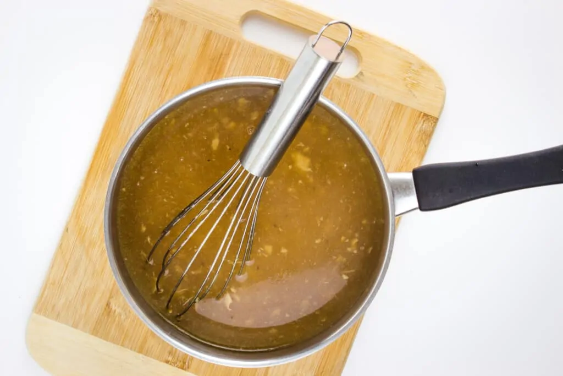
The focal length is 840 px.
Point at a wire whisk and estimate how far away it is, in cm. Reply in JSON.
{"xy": [246, 181], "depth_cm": 54.5}
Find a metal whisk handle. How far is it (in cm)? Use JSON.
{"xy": [293, 102], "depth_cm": 47.4}
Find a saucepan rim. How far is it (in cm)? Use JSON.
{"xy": [178, 333], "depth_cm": 54.5}
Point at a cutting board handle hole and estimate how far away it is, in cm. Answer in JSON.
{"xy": [288, 40], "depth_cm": 60.1}
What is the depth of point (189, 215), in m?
0.538
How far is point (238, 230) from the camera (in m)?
0.544
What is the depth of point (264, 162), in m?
0.499
